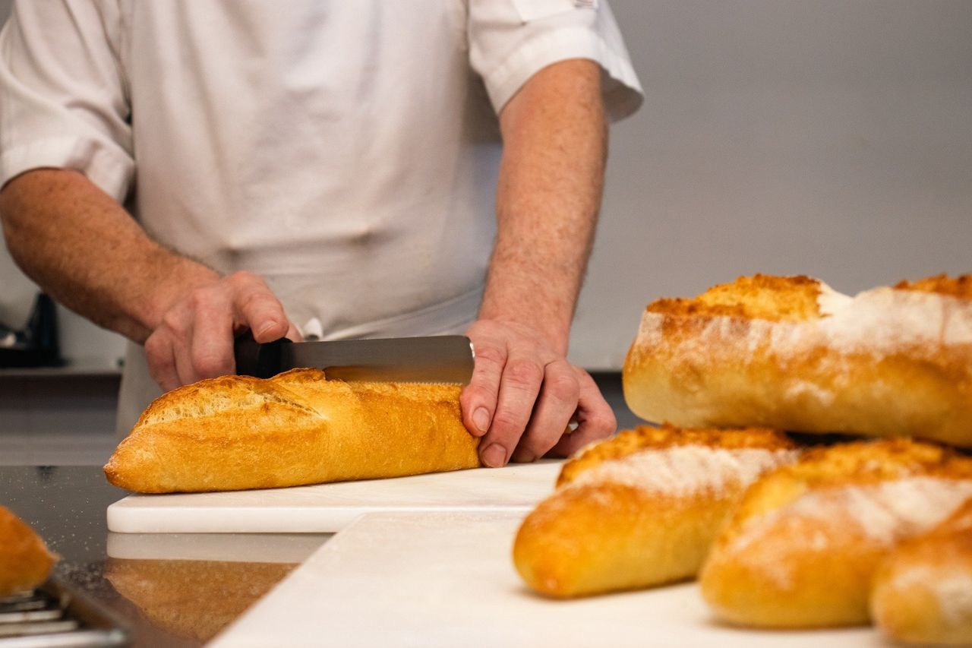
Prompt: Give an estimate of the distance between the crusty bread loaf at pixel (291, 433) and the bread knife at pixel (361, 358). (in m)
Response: 0.13 metres

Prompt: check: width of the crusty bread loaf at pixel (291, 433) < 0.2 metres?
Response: Yes

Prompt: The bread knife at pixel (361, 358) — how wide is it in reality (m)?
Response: 0.03 metres

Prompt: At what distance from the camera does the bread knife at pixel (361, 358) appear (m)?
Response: 1.36 metres

